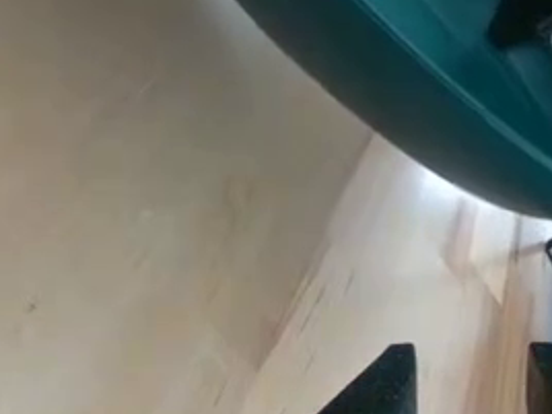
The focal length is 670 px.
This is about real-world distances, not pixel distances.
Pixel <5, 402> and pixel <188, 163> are 90 mm apart.
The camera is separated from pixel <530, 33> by 274 mm.
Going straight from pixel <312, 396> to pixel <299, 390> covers 6 mm.
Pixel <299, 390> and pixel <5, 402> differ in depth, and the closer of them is pixel <5, 402>.
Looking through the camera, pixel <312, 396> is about 220 mm away.
